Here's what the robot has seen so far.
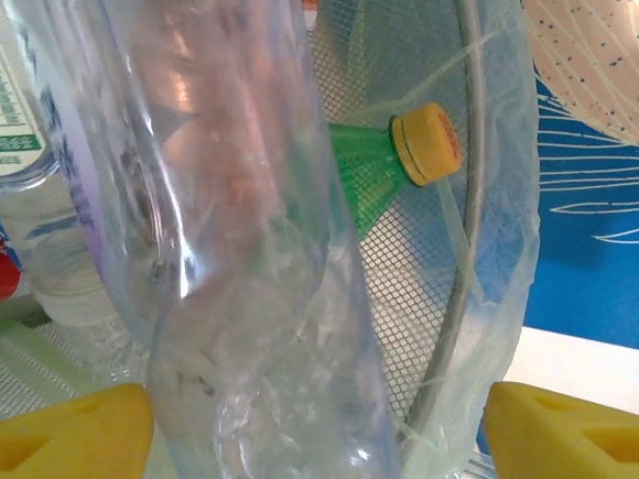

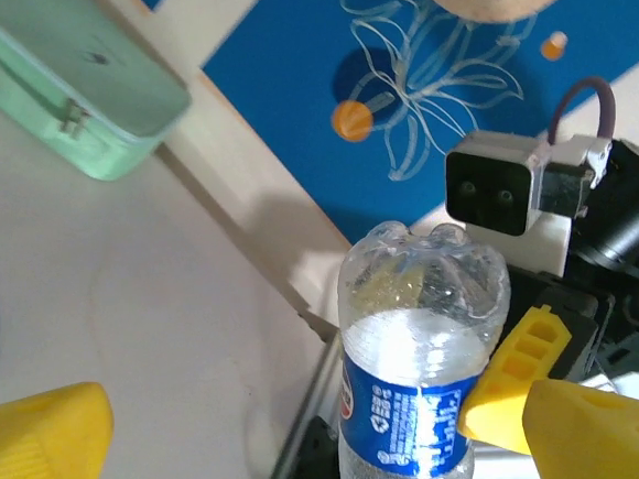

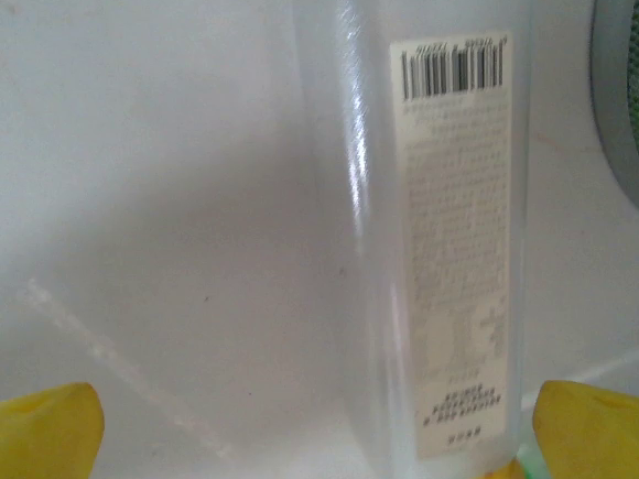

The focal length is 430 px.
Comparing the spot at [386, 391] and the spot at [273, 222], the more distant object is the spot at [273, 222].
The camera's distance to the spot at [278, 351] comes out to 0.179 m.
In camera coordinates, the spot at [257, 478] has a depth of 0.194 m.
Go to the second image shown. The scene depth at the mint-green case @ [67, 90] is 0.482 m.
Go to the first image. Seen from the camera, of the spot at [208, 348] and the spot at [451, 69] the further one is the spot at [451, 69].
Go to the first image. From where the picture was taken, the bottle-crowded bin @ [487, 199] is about 0.197 m away.
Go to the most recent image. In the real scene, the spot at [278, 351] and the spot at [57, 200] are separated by 0.099 m, point to point.
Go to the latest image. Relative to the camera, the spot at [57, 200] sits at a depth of 0.141 m.
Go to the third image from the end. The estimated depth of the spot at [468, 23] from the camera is 0.178 m.
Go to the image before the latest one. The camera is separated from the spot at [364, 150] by 0.679 m.
